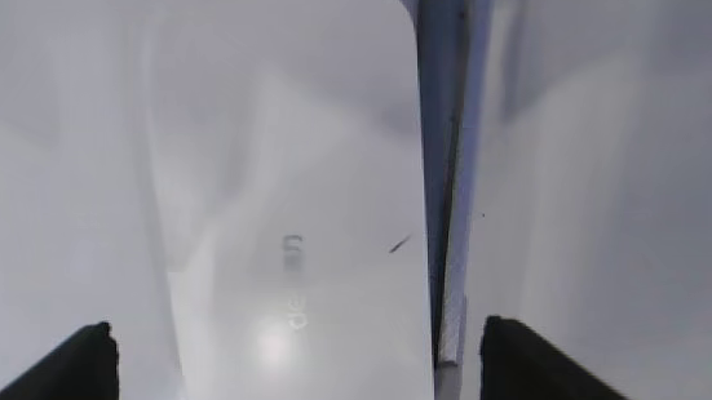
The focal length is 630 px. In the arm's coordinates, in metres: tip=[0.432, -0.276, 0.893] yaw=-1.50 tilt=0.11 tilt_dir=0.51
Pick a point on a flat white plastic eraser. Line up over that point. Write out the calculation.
Flat white plastic eraser: at (292, 239)
Spot straight below the gripper: (300, 282)
Gap right in the image ≈ -0.002 m
Gap up in the image ≈ 0.011 m
Image right, in the arm's axes = (cos(yaw), sin(yaw)) = (cos(-1.50), sin(-1.50)) = (0.071, -0.997)
Image up, in the arm's axes = (-sin(yaw), cos(yaw)) = (0.997, 0.071)
Move = gap right × image right + gap up × image up = -0.002 × (0.071, -0.997) + 0.011 × (0.997, 0.071) = (0.011, 0.003) m
Target = tip + move = (0.432, -0.276) + (0.011, 0.003) = (0.443, -0.273) m
Distance to move = √(0.011² + 0.003²) = 0.011 m
Already lined up (within 0.02 m)? 0.011 < 0.02, so yes
